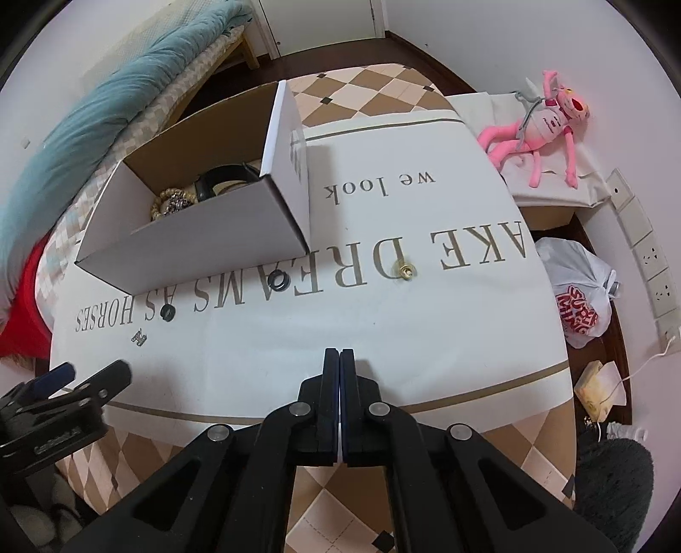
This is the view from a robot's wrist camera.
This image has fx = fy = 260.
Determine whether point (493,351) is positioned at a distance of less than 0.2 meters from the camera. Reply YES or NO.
YES

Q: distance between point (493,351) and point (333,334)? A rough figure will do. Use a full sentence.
As the crow flies, point (493,351) to point (333,334) is 0.09 meters.

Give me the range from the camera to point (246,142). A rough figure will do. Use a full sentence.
In camera coordinates, point (246,142) has a depth of 0.19 meters.

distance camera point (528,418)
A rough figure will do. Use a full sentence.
The depth of point (528,418) is 0.11 meters.

